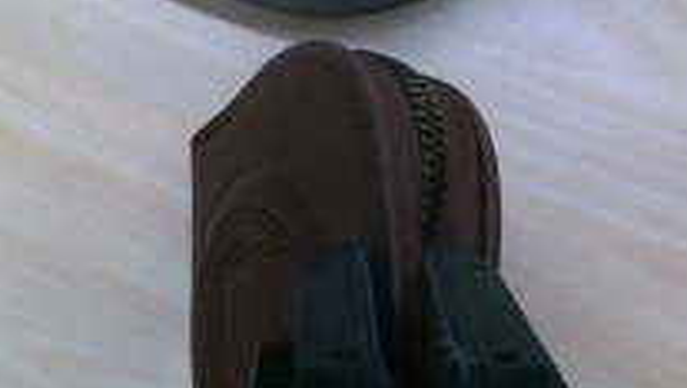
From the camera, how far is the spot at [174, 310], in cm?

Roughly 23.3 centimetres from the viewpoint.

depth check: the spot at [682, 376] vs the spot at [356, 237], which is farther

Looks like the spot at [682, 376].

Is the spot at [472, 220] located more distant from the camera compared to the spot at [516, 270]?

Nope.

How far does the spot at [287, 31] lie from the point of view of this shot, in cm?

It's 22.8 centimetres away.

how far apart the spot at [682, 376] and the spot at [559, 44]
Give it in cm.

Just about 11.2 centimetres.

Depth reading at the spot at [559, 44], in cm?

Estimated at 22.5 centimetres.

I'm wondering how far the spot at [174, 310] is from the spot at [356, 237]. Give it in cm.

Somewhere around 13.0 centimetres.

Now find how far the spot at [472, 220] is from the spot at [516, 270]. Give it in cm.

roughly 10.5 centimetres

